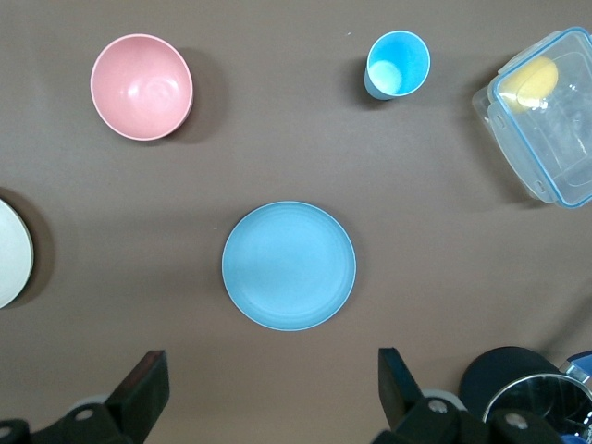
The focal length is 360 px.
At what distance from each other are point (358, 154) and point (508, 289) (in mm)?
318

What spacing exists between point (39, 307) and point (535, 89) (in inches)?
30.87

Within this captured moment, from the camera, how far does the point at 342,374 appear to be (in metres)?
0.579

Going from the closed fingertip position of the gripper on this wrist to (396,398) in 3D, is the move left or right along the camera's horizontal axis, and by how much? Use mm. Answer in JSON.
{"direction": "right", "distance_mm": 44}

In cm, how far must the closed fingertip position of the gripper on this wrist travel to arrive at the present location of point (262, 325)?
40.7

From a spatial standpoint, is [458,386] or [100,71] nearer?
[100,71]

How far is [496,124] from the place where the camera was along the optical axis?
46.8cm

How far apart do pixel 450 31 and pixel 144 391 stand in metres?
0.569

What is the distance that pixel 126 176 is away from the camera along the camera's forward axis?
1.762ft

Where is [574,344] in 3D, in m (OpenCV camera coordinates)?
(0.442, 0.194, 0.567)

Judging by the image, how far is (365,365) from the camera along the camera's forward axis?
1.891ft

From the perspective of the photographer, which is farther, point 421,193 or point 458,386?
point 458,386

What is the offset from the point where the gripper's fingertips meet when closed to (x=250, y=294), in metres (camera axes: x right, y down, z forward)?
(-0.064, 0.051, 0.394)

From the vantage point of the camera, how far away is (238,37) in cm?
50.7

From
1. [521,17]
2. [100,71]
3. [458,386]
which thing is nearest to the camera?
[100,71]

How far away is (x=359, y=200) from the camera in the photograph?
21.22 inches

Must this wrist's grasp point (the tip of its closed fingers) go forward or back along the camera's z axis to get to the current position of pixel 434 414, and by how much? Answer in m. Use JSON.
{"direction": "back", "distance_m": 0.064}

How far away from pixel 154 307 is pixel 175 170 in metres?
0.219

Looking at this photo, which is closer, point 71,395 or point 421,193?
point 421,193

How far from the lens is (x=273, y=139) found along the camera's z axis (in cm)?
52.7

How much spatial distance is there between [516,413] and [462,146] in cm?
49.5

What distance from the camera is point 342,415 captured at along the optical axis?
590 millimetres

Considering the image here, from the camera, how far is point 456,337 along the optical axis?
56.7cm

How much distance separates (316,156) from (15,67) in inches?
18.02

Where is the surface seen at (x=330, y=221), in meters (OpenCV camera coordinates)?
(0.049, -0.003, 0.539)

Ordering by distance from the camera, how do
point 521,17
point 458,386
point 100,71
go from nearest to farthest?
1. point 100,71
2. point 521,17
3. point 458,386

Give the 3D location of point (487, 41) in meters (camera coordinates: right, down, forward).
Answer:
(0.269, -0.259, 0.503)
